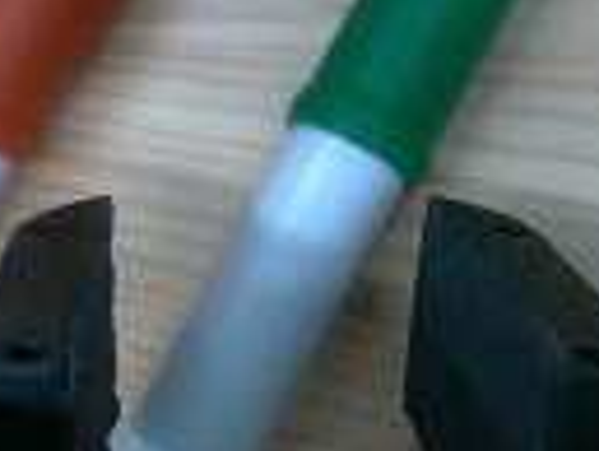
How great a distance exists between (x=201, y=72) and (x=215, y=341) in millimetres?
38

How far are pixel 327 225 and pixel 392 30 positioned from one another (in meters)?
0.023

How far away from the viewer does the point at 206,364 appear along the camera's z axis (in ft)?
0.373

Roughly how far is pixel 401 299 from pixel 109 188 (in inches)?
1.57

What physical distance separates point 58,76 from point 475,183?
0.173 feet

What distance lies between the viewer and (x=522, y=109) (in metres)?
0.126

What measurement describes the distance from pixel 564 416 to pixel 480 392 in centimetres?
1.2

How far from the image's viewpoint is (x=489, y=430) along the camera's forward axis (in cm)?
8.1

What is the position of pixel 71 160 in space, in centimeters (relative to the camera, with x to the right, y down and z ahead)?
(-3.0, -0.9, 13.1)

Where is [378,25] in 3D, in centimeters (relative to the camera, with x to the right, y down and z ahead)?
(0.8, -2.3, 11.6)

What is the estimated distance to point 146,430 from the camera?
4.53 inches

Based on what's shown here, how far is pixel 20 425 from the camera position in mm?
70

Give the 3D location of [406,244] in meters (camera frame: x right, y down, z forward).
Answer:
(0.012, 0.002, 0.124)

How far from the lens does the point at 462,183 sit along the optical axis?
0.125 metres

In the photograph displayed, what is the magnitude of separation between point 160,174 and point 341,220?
2.7 cm

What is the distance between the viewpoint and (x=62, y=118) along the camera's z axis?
13.3 cm

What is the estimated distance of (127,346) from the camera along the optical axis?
0.125 metres

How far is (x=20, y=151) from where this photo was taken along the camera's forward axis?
4.79 inches
